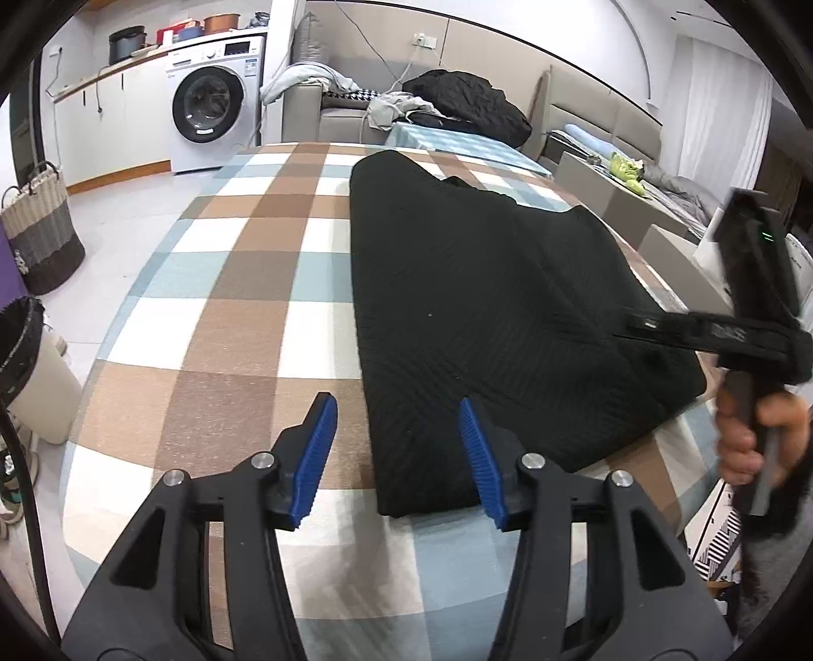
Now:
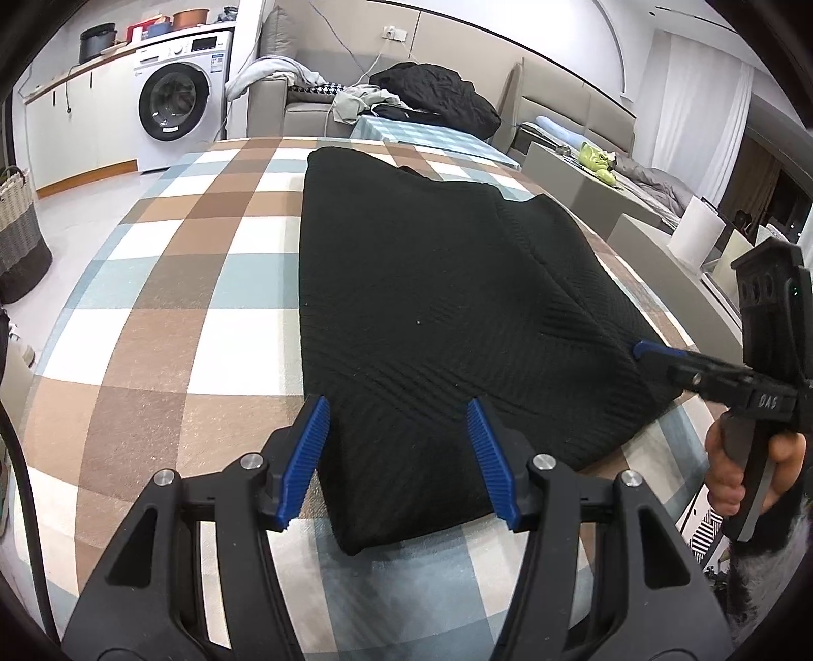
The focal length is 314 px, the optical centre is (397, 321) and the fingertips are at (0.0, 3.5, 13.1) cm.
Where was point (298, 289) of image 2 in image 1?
[350, 285]
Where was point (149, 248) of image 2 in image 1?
[214, 243]
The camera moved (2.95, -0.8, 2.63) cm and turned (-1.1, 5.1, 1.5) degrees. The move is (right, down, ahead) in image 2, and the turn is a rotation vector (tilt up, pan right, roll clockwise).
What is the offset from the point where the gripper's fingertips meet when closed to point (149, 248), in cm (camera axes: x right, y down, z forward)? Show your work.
Same point in image 1: (214, 243)
Lens distortion: too large to triangulate
Depth by eye: about 21.9 cm
Right of the camera: about -23.3 cm
Down from the camera: about -6.9 cm
Offset = (right, down, depth) - fingertips = (-23.3, -6.9, 21.9) - (0.0, 3.5, 13.1) = (-23.3, -10.4, 8.8) cm
If I closed now, would that point be between the fingertips? no
